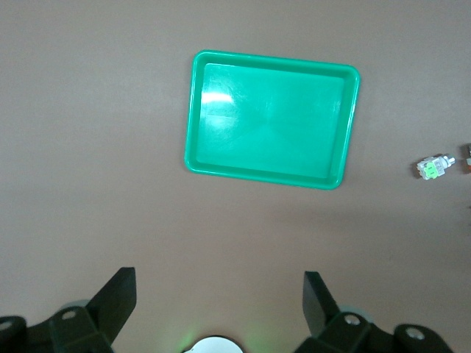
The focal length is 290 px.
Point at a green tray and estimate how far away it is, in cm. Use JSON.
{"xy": [214, 99], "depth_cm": 60.9}
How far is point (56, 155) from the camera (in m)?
0.65
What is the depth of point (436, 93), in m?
0.58
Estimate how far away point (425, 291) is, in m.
0.66
